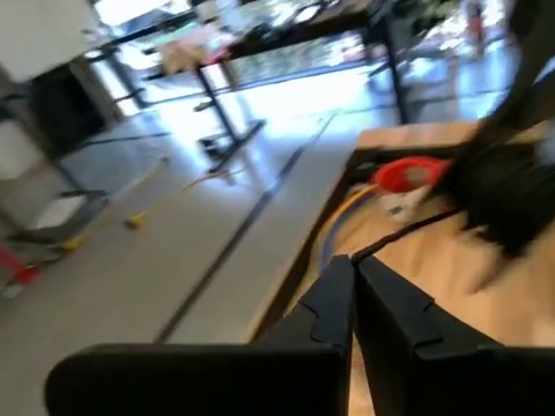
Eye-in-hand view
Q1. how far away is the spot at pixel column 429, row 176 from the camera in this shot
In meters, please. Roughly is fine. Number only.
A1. 0.49

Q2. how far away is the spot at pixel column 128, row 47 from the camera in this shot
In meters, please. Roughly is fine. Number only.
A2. 4.11

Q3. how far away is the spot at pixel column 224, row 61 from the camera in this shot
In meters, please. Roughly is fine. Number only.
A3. 2.13

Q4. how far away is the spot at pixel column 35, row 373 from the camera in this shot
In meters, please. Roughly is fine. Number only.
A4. 1.92

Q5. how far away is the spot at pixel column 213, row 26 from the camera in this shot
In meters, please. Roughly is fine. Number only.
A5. 2.21

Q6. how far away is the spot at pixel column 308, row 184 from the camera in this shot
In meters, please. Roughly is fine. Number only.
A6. 2.33

